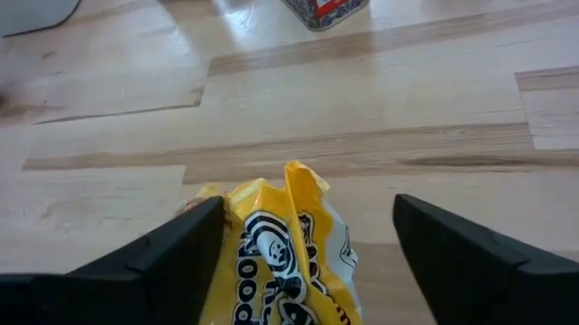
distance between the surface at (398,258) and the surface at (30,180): 27cm
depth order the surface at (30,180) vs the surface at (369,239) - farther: The surface at (30,180)
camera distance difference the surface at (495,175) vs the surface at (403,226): 3cm
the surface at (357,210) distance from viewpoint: 14cm
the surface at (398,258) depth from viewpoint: 13cm
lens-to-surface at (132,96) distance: 23cm
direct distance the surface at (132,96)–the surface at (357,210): 19cm
